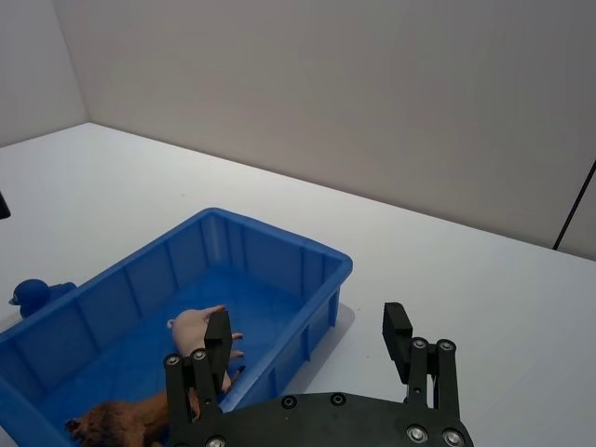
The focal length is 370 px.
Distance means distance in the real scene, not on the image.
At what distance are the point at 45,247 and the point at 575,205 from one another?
65.6 centimetres

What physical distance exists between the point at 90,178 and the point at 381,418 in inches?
26.02

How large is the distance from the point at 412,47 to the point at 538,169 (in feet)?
0.687

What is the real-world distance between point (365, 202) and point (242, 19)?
1.087ft

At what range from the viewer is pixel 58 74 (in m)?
0.798

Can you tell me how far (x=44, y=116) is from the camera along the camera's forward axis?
2.642ft

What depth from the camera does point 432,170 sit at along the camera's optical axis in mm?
501

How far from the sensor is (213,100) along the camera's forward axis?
2.134 ft

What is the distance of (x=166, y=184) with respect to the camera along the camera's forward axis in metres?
0.606

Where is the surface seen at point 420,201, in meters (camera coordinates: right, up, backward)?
(0.181, 0.033, -0.532)

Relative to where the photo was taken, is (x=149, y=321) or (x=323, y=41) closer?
(x=149, y=321)

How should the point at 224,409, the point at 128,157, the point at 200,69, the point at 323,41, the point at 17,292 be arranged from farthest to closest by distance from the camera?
the point at 128,157 → the point at 200,69 → the point at 323,41 → the point at 17,292 → the point at 224,409

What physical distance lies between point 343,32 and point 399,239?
0.282m

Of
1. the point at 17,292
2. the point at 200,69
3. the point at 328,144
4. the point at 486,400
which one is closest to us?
the point at 486,400

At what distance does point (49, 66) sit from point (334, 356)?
33.65 inches

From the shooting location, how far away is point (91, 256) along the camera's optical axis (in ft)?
1.478

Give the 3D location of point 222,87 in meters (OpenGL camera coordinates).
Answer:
(-0.126, 0.235, -0.626)

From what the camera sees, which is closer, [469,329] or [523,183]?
[469,329]

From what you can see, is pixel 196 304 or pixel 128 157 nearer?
pixel 196 304

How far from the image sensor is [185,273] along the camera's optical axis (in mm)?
390

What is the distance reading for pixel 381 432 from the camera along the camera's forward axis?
101 mm

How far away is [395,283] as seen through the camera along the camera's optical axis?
0.406 meters

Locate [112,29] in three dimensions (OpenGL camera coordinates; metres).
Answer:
(-0.356, 0.377, -0.703)
